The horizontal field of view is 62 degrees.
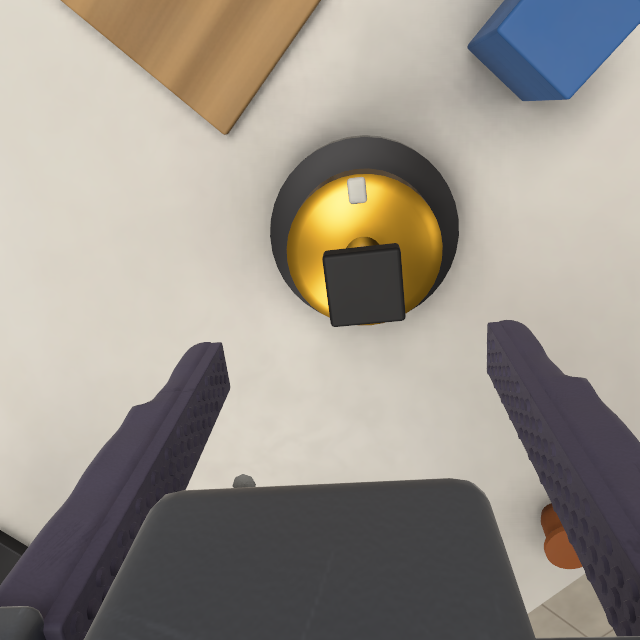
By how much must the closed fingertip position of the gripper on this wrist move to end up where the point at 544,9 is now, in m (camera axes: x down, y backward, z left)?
(-0.156, -0.082, -0.094)

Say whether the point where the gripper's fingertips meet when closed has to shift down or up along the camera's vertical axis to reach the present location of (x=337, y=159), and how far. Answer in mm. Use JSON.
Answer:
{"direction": "up", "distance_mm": 111}

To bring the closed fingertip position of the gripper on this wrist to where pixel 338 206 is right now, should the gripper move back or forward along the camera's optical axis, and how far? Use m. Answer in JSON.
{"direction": "forward", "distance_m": 0.130}

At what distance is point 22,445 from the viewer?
0.463m

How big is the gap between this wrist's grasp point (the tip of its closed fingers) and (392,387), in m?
0.257

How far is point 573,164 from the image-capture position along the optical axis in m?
0.349

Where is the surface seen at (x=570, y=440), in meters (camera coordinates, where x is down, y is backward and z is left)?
(0.023, -0.103, -0.048)

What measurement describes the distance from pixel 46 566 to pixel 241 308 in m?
0.320

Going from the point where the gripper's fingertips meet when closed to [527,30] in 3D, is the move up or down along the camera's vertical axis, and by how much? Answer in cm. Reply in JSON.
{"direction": "up", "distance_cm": 14.8}

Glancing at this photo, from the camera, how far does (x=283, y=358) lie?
1.362 ft

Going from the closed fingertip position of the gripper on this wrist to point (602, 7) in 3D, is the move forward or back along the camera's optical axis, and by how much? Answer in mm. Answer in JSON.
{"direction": "forward", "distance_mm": 80}

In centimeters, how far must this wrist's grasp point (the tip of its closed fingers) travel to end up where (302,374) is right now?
25.4

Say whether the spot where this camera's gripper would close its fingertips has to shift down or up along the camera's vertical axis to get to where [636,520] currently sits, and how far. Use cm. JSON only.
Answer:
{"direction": "down", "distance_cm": 1.9}

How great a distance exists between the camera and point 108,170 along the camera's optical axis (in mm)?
371

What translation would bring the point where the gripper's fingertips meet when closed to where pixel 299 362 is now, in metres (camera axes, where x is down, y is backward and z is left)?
(0.022, -0.248, 0.026)

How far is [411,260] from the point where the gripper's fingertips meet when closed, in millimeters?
151

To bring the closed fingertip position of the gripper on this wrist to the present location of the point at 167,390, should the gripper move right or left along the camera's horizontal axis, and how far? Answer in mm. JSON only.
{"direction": "left", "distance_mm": 50}

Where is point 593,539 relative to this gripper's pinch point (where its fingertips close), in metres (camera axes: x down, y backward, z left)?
(0.025, 0.080, -0.034)

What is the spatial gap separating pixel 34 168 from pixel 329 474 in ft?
1.062

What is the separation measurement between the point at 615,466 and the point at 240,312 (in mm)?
330
